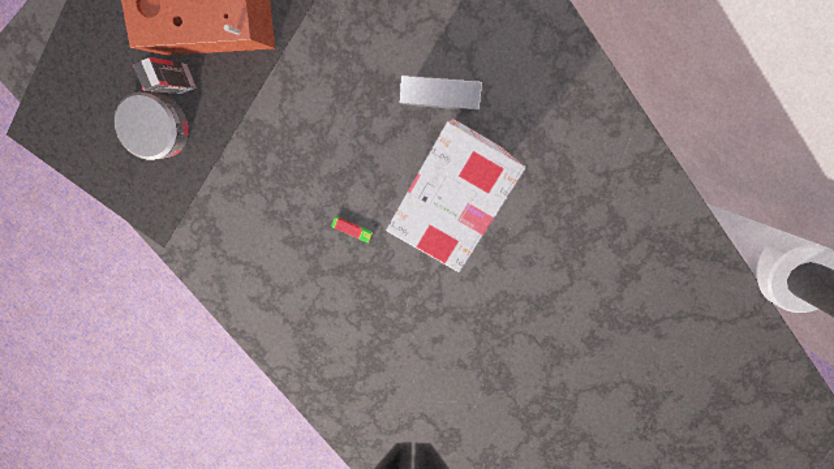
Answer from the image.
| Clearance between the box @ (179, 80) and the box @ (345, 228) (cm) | 24.7 cm |
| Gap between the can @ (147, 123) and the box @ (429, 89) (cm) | 30.0 cm |
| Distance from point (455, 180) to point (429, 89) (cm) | 15.5 cm |
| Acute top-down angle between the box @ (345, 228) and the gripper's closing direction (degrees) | 23° |
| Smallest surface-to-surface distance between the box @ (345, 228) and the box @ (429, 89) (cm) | 17.5 cm |
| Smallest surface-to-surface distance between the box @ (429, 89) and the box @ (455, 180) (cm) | 1.2 cm |
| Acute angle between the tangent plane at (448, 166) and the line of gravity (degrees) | 90° |
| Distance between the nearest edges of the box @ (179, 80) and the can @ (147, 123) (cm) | 1.2 cm |
